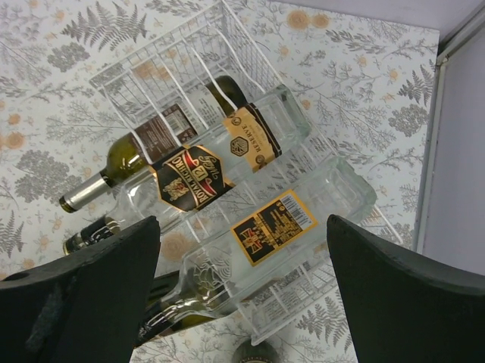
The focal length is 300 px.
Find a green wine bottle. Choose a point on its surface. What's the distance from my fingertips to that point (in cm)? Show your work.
Where the fingertips would meet: at (241, 223), depth ≈ 14.9 cm
Green wine bottle: at (248, 351), depth ≈ 40.4 cm
Ahead = object depth - fingertip depth = 40.4 - 14.9 = 25.5 cm
Right of the fingertips ≈ 0.5 cm
Down from the fingertips ≈ 20.9 cm
Straight-line distance = √(ahead² + right² + down²) = √(25.5² + 0.5² + 20.9²) = 33.0 cm
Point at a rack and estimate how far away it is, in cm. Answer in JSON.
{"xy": [211, 44], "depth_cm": 52.7}
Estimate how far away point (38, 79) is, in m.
0.523
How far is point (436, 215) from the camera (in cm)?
48.7
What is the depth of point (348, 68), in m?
0.515
